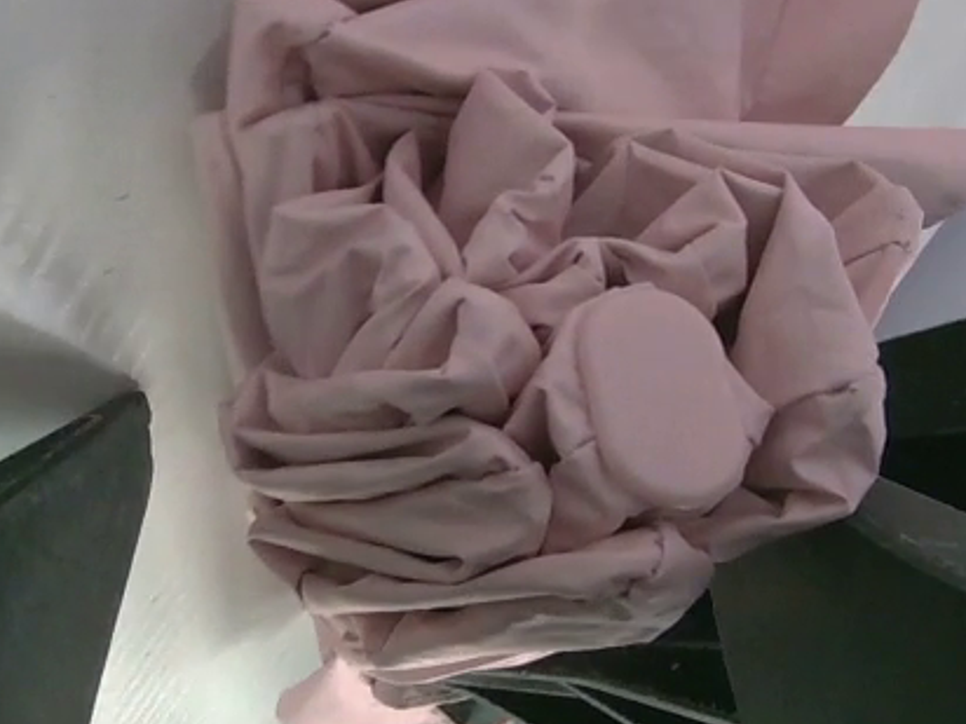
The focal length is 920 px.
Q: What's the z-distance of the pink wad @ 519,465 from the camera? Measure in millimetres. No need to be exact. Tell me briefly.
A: Somewhere near 95 mm.
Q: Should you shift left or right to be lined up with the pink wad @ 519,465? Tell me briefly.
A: From what I can see, right.
